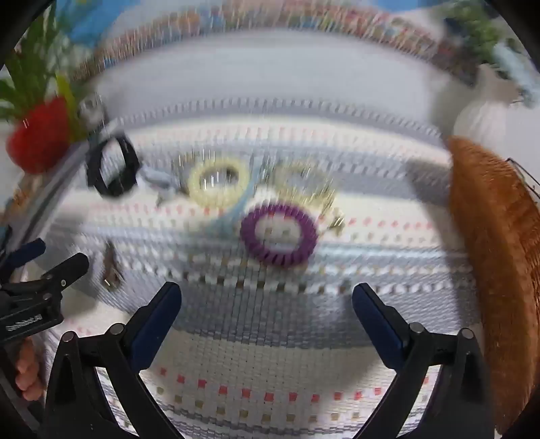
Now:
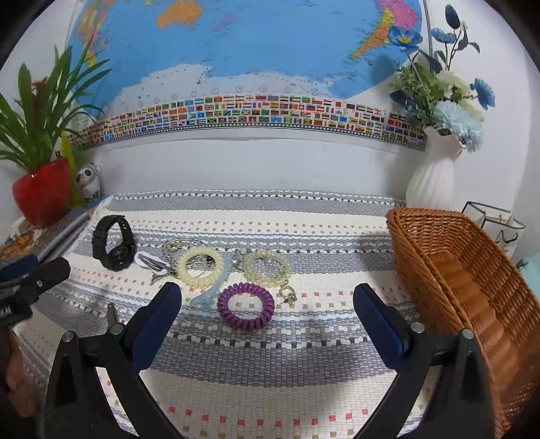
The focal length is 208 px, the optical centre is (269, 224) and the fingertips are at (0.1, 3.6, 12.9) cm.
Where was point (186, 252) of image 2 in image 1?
[200, 165]
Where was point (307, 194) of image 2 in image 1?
[348, 105]
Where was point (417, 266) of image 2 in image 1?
[481, 210]
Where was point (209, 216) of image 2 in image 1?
[229, 124]
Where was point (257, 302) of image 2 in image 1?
[293, 228]
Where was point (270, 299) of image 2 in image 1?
[310, 226]
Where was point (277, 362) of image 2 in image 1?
[319, 313]
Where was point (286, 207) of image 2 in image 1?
[324, 116]
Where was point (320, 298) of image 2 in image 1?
[372, 227]
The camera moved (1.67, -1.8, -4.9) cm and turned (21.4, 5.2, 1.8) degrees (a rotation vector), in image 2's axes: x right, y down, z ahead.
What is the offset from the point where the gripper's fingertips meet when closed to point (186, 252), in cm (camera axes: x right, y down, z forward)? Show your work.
Same point in image 1: (200, 165)
Lens distortion: small
Without the rotation = (200, 165) rotated by (-21.4, -5.2, -1.8) degrees = (180, 246)
Disparity in x = 180 - 186 = -6 px, too small to triangulate
Depth ≈ 22.4 cm
Right of the camera ≈ -9.5 cm
Down from the camera ≈ 3.2 cm
Offset = (right, down, depth) - fingertips = (-9.5, 3.2, 22.4) - (0.1, 3.6, 12.9) = (-9.6, -0.4, 9.5) cm
Between the fingers? no
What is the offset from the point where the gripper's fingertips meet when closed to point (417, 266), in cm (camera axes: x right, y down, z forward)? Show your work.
Same point in image 1: (481, 210)
Lens distortion: too large to triangulate
Depth ≈ 14.0 cm
Right of the camera ≈ 12.5 cm
Down from the camera ≈ 3.5 cm
Offset = (right, down, depth) - fingertips = (12.5, 3.5, 14.0) - (0.1, 3.6, 12.9) = (12.4, -0.1, 1.1) cm
Between the fingers? no
